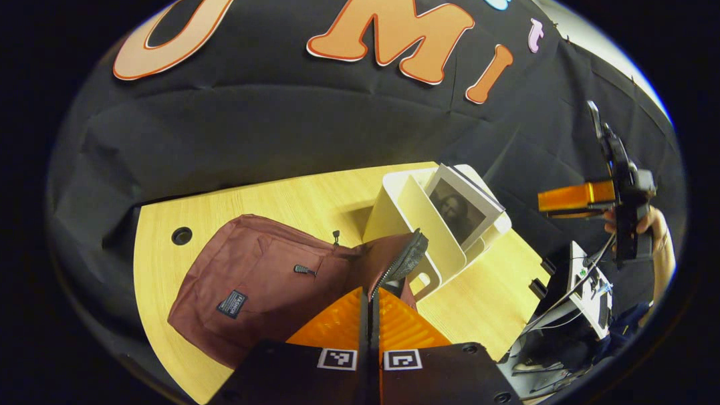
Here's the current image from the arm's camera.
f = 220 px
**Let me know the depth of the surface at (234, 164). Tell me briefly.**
It's about 41.8 centimetres away.

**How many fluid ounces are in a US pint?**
There are 16 fluid ounces in a US pint.

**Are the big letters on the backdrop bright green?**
No, they're orange.

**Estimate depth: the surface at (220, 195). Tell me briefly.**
Depth: 46.2 centimetres.

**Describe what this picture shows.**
A gripper with orange fingers reaches toward a maroon bag on a light wooden table, next to a pale organizer holding a dark picture, with a black backdrop behind and someone holding another gripper on the right.

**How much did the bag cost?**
The photo doesn't show what the bag cost, so I can't tell.

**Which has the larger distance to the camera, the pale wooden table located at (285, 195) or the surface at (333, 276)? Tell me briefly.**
the pale wooden table located at (285, 195)

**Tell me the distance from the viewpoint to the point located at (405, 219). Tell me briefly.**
Roughly 36.1 centimetres from the viewpoint.

